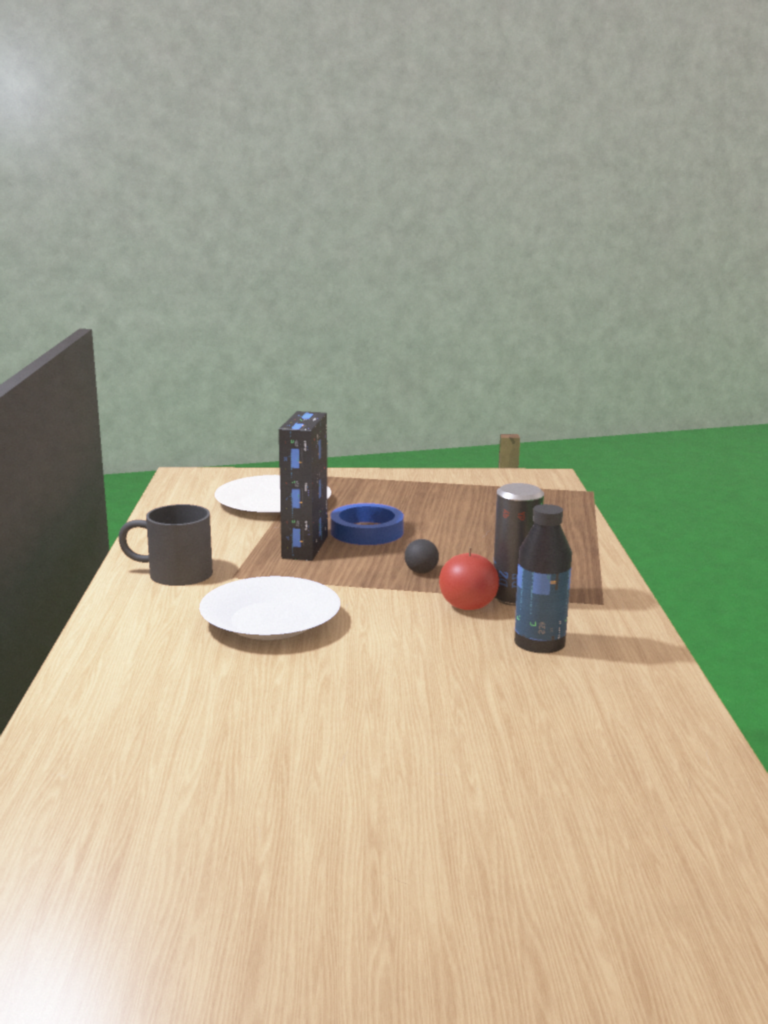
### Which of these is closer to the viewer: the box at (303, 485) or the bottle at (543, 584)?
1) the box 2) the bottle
2) the bottle

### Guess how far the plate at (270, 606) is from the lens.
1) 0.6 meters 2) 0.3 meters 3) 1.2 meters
3) 1.2 meters

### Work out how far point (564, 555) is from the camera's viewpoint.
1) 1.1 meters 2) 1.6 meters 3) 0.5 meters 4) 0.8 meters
1) 1.1 meters

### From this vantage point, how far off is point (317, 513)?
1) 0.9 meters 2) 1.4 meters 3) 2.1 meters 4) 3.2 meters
2) 1.4 meters

